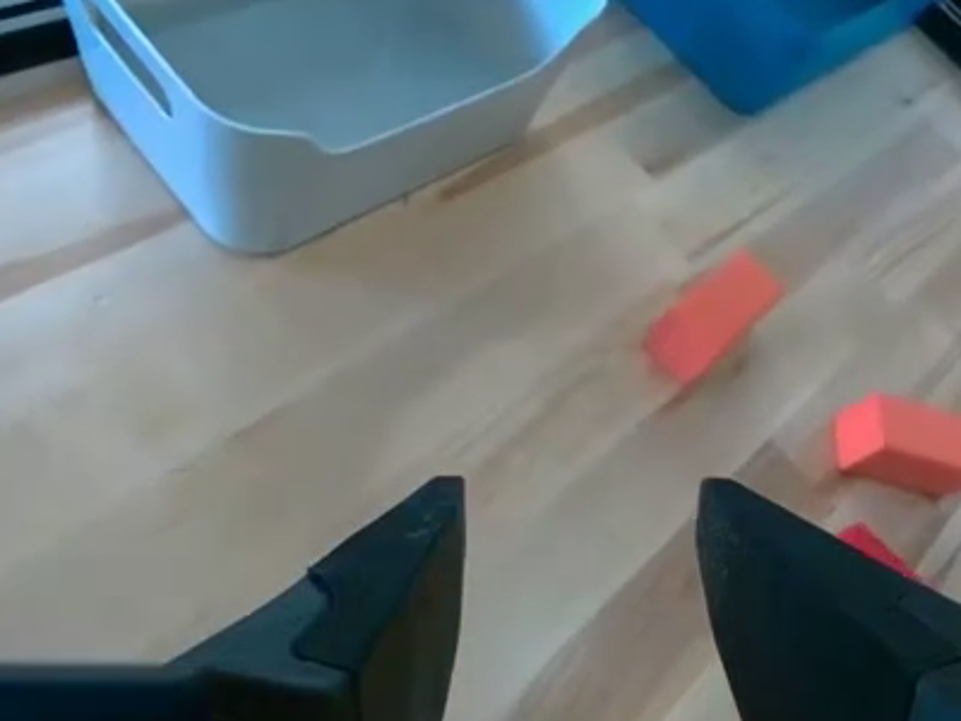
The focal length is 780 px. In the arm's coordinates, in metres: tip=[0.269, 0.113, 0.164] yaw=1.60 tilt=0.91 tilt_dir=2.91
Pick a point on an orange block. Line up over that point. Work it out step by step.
Orange block: pixel (697, 330)
Spot straight below the gripper: (386, 697)
Error right in the image ≈ 0.116 m
Error up in the image ≈ 0.149 m
Image right, in the arm's axes = (cos(yaw), sin(yaw)) = (cos(1.60), sin(1.60)) = (-0.029, 1.000)
Image up, in the arm's axes = (-sin(yaw), cos(yaw)) = (-1.000, -0.029)
Move = error right × image right + error up × image up = 0.116 × (-0.029, 1.000) + 0.149 × (-1.000, -0.029) = (-0.152, 0.112) m
Goal = tip + move = (0.269, 0.113) + (-0.152, 0.112) = (0.117, 0.225) m
Length of the move = √((-0.152)² + 0.112²) = 0.189 m
Lined up to begin with (within 0.02 m)? 0.189 ≥ 0.02, so no
